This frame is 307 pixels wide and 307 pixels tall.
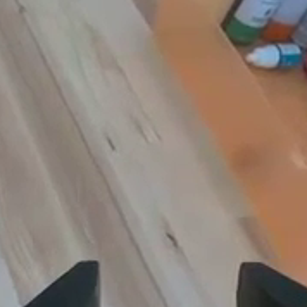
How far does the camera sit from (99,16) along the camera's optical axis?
44.5 cm

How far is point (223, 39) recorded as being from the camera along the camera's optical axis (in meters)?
0.368

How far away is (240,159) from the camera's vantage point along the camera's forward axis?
38.4 cm

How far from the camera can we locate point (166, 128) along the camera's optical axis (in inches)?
15.69

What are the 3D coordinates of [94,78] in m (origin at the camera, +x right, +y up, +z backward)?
(-0.043, 0.053, -0.403)

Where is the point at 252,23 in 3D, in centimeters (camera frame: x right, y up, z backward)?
(7.8, 10.3, -46.0)

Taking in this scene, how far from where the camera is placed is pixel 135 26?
1.486ft

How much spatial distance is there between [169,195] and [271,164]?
66 millimetres

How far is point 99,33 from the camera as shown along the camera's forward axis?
43.3cm

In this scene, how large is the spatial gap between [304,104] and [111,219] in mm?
211

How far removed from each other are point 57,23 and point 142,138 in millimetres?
116

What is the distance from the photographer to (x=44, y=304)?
0.273ft

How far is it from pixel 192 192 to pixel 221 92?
71mm

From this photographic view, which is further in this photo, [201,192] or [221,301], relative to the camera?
[201,192]

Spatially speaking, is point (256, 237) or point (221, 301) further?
point (256, 237)

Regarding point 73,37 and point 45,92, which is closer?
point 45,92

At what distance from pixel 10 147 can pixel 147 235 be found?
0.100 meters

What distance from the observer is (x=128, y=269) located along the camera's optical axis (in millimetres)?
321

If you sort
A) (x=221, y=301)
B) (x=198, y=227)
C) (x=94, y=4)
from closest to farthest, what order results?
(x=221, y=301) → (x=198, y=227) → (x=94, y=4)

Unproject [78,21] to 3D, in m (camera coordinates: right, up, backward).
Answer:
(-0.058, 0.100, -0.433)

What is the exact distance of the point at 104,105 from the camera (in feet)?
1.282

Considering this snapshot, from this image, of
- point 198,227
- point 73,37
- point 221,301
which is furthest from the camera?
point 73,37

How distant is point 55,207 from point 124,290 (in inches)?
2.50
